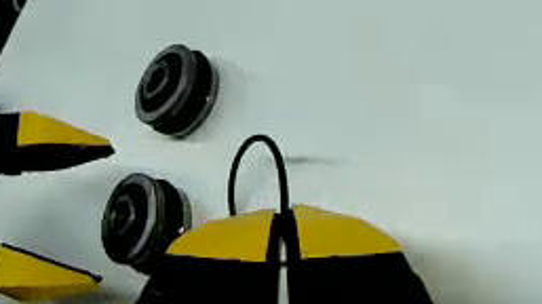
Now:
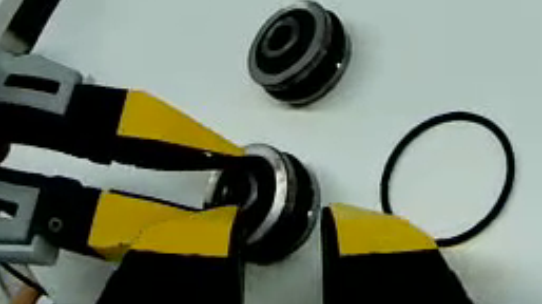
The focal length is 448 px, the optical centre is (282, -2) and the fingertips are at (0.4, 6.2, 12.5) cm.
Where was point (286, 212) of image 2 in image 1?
[156, 233]
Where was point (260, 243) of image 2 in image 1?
[140, 257]
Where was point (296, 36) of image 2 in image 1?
[167, 78]
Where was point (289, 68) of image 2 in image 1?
[163, 106]
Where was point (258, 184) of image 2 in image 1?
[135, 208]
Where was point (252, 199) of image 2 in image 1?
[130, 221]
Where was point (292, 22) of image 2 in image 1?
[164, 65]
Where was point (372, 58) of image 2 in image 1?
[240, 89]
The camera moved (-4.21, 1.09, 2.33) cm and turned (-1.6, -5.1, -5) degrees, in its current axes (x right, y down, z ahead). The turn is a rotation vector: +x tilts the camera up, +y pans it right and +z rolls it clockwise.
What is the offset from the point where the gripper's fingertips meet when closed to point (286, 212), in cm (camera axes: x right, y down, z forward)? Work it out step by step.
Same point in image 1: (156, 233)
Lens distortion: too large to triangulate
Depth: about 13.3 cm
Right of the camera: about 0.2 cm
Down from the camera: about 6.9 cm
Offset = (right, down, depth) - fingertips = (0.2, 6.9, 13.3) - (0.4, 6.2, 12.5) = (-0.2, 0.7, 0.8) cm
If I closed now, would that point be between the fingertips? maybe
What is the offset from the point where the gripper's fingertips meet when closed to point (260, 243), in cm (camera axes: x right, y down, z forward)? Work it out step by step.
Same point in image 1: (140, 257)
Lens distortion: too large to triangulate
Depth: about 13.1 cm
Right of the camera: about -0.7 cm
Down from the camera: about 8.0 cm
Offset = (right, down, depth) - fingertips = (-0.7, 8.0, 13.1) - (0.4, 6.2, 12.5) = (-1.1, 1.8, 0.6) cm
If I closed now, would that point be between the fingertips? no
